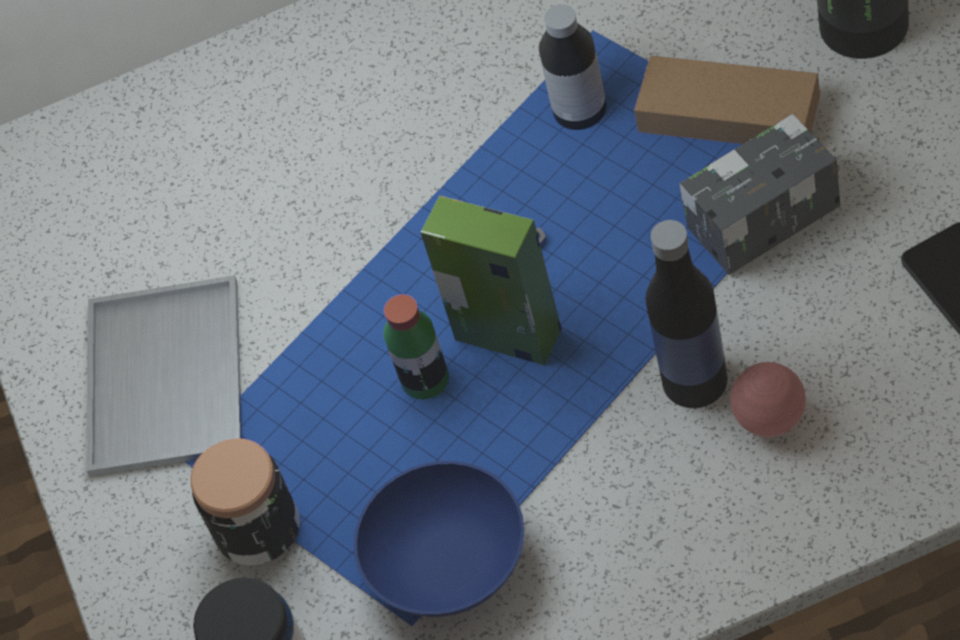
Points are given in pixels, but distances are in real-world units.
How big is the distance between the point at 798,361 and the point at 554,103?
1.205ft

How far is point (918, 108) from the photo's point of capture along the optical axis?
7.934 feet

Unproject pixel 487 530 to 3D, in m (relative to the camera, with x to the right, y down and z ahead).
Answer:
(0.007, 0.186, 2.232)

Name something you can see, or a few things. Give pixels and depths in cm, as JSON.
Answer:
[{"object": "tray", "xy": [162, 375], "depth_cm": 238.7}]

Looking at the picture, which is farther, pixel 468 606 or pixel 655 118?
pixel 655 118

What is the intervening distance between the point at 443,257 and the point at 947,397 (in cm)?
46.4

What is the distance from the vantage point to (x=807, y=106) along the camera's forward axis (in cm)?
239.4

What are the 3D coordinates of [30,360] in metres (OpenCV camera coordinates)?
(-0.433, 0.039, 2.429)

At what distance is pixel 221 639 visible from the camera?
6.778 ft

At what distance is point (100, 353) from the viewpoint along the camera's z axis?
2.413 metres

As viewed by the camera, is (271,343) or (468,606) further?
(271,343)

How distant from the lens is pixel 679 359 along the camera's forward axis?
2210mm

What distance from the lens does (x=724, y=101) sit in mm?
2413

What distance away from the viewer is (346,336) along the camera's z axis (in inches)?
93.72

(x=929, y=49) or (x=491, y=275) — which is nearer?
(x=491, y=275)

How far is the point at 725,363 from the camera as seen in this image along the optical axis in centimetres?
226.7

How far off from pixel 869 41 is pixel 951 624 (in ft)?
3.164

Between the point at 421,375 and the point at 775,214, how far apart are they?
0.357 m
